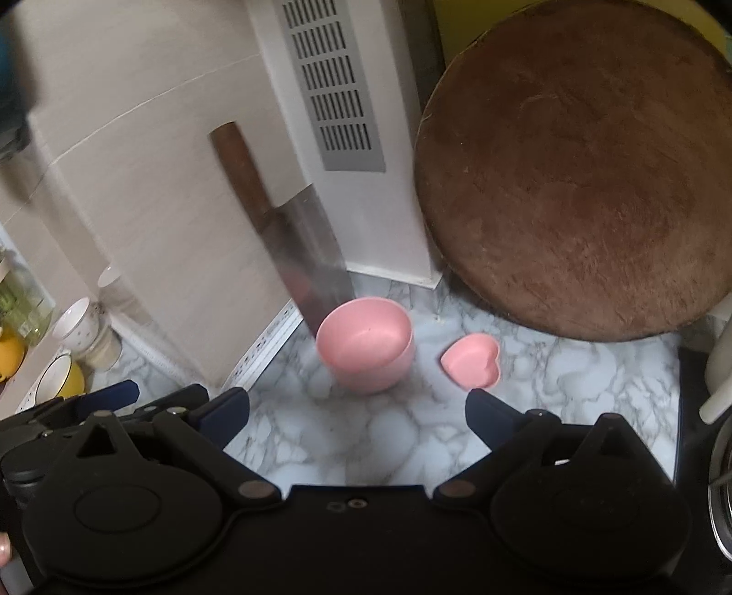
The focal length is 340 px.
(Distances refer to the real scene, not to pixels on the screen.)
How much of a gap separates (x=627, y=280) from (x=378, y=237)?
0.972 ft

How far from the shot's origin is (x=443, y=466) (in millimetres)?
314

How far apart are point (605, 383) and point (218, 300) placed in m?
0.445

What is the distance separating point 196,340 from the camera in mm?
315

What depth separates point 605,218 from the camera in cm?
23.8

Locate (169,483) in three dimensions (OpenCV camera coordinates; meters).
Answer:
(-0.036, 0.033, 0.052)

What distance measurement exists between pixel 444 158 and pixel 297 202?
171mm

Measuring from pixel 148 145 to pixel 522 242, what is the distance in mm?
352

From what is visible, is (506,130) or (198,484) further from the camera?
(506,130)

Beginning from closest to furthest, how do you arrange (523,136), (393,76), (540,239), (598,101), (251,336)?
1. (598,101)
2. (523,136)
3. (393,76)
4. (540,239)
5. (251,336)

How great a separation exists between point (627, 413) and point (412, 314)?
1.022ft

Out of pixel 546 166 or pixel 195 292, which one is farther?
pixel 195 292

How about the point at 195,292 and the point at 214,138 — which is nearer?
the point at 214,138

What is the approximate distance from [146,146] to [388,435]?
1.207 ft

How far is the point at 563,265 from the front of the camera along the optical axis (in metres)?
0.299

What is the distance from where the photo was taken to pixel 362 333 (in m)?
0.446

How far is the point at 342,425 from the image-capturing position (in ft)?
1.227

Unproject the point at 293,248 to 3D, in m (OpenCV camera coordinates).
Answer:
(-0.074, -0.072, 0.379)

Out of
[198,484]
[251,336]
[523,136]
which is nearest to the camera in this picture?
[198,484]

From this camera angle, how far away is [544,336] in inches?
15.20

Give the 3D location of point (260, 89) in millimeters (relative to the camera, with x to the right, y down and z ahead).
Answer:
(-104, -235, 296)

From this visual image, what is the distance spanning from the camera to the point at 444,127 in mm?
246

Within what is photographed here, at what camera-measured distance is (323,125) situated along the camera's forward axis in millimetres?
326
